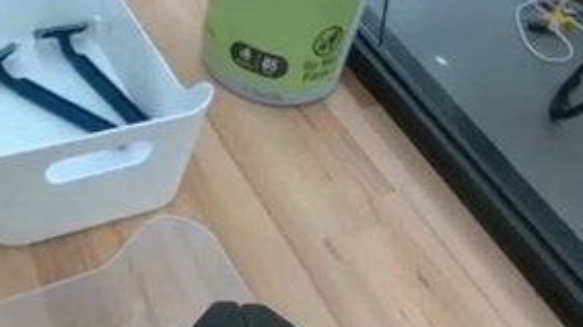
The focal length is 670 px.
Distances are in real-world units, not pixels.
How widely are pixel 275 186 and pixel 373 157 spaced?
3.17 inches

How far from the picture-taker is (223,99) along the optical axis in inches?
18.76

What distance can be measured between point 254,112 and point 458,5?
6.859 ft

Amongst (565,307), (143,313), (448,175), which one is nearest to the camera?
(143,313)

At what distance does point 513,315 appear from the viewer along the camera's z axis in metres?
0.405

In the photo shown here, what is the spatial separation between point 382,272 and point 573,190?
1622 millimetres

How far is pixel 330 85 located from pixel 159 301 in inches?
8.58

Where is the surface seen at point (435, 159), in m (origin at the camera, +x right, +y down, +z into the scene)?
(0.096, -0.002, 0.478)

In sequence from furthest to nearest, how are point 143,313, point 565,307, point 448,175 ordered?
point 448,175 > point 565,307 > point 143,313

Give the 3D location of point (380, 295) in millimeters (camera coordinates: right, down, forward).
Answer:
(49, 76, 390)

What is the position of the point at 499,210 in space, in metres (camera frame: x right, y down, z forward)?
(0.128, 0.031, 0.442)

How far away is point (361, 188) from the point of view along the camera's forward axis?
0.448 m

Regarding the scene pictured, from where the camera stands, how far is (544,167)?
1917mm

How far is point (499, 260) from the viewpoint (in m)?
0.434

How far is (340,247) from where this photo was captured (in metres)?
0.408

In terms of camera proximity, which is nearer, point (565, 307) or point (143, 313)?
point (143, 313)

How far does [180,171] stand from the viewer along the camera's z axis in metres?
0.373

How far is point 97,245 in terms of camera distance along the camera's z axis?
0.364 m

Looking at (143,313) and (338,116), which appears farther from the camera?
(338,116)

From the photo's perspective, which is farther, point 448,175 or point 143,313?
point 448,175

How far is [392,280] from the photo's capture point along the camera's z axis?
0.400 m

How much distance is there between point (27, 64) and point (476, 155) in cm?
31.0

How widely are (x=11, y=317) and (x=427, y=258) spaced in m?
0.246
